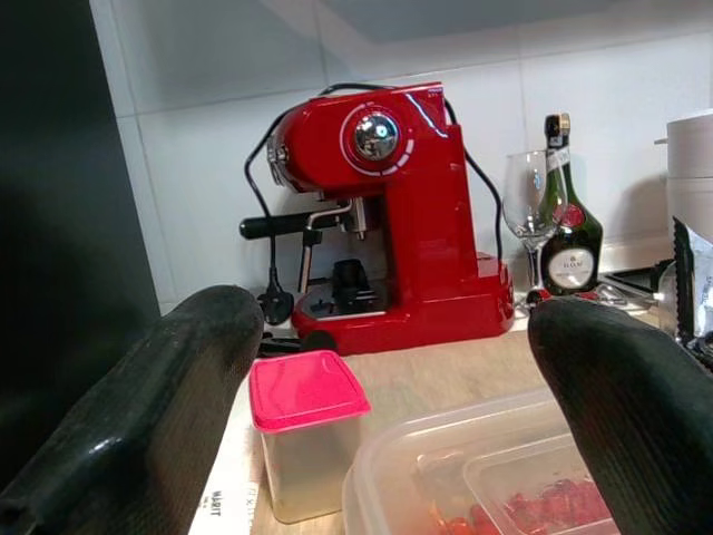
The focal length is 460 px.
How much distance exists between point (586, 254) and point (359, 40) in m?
0.435

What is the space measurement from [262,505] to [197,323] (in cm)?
24.2

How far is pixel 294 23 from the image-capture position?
64.1 centimetres

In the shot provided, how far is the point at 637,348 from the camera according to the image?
6.9 centimetres

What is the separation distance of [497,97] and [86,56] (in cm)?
57.5

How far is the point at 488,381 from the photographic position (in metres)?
0.399

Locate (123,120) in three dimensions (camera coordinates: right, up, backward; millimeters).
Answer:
(-347, 216, -656)

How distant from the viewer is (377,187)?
19.79 inches

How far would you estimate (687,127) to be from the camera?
0.529 metres

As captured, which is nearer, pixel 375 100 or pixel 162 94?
pixel 375 100

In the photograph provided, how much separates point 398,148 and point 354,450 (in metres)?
0.321

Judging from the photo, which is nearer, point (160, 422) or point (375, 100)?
point (160, 422)

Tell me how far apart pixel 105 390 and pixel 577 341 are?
77 millimetres

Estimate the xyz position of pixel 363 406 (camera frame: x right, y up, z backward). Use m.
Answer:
(0.002, -0.078, -0.256)

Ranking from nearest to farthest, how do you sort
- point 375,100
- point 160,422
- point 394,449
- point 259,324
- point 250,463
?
point 160,422 < point 259,324 < point 394,449 < point 250,463 < point 375,100

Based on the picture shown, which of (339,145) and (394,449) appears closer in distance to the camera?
(394,449)

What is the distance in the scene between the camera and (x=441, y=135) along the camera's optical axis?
1.580ft

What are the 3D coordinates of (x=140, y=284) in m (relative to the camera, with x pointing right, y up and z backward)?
(-0.307, -0.023, -0.631)

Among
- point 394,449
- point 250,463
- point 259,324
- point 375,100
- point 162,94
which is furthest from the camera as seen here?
point 162,94

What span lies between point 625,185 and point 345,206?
1.529 feet

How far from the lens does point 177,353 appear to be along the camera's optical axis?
0.067 metres

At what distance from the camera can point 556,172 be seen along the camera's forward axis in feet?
1.991

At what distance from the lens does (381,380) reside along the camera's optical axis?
0.434 meters
